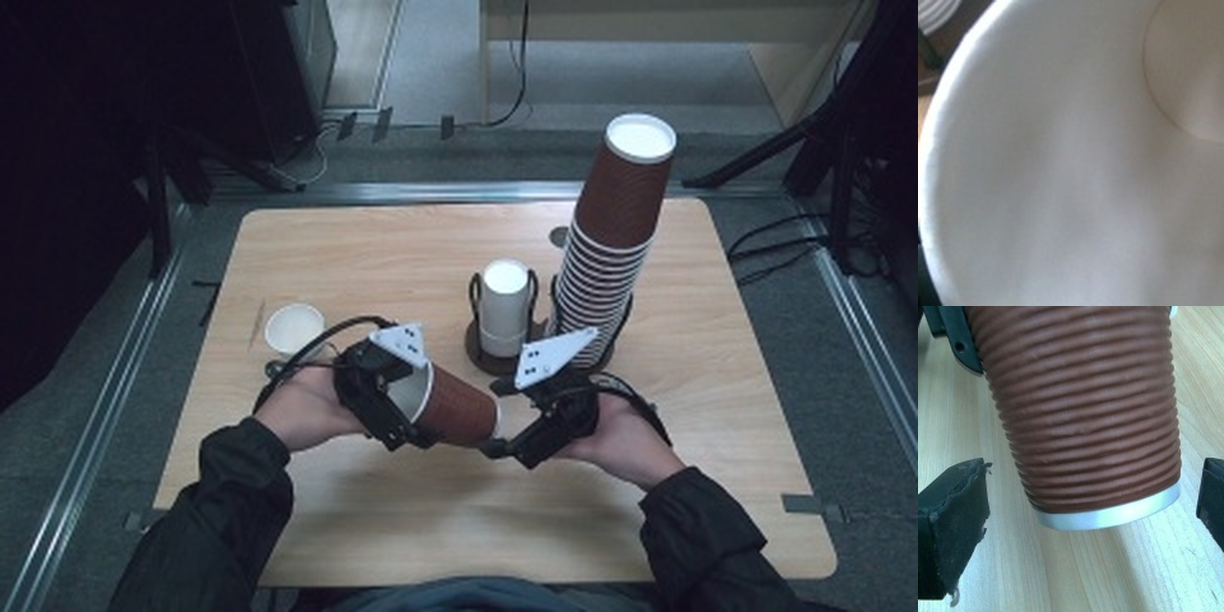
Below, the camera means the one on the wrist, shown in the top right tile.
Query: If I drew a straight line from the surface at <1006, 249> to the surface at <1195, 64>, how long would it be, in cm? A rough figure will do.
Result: About 7 cm.
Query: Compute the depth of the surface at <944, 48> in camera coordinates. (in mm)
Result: About 216 mm.
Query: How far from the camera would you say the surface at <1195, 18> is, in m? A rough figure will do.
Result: About 0.11 m.
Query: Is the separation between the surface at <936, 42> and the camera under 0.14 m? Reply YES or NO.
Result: NO.
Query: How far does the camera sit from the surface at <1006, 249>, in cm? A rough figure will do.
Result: About 7 cm.
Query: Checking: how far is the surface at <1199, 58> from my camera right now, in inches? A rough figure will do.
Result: About 5 in.
